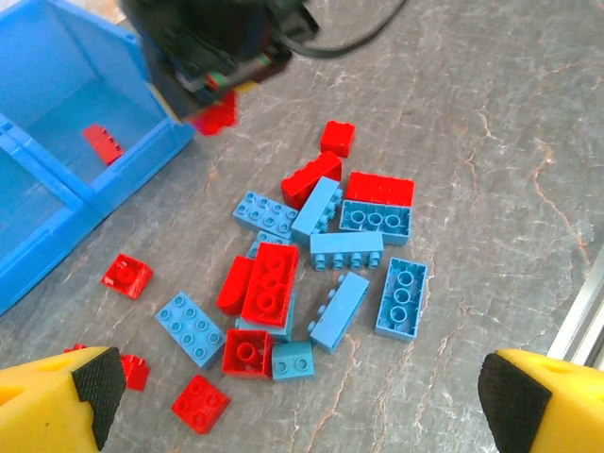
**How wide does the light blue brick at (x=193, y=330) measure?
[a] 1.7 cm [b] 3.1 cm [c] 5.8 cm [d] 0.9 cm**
b

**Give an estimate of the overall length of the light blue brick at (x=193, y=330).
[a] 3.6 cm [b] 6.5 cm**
b

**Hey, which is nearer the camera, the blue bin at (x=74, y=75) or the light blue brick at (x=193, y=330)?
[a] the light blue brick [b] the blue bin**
a

